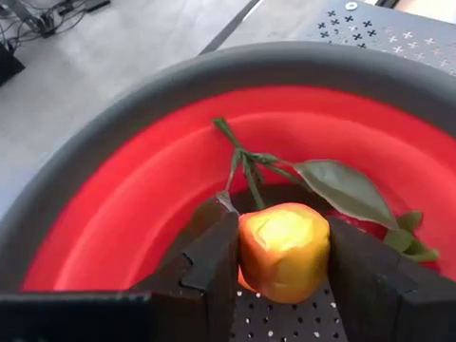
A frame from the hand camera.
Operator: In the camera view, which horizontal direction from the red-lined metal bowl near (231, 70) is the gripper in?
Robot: right
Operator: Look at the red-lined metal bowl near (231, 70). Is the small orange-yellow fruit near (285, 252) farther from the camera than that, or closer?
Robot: closer
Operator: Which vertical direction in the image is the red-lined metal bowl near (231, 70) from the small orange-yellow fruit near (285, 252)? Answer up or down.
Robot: up
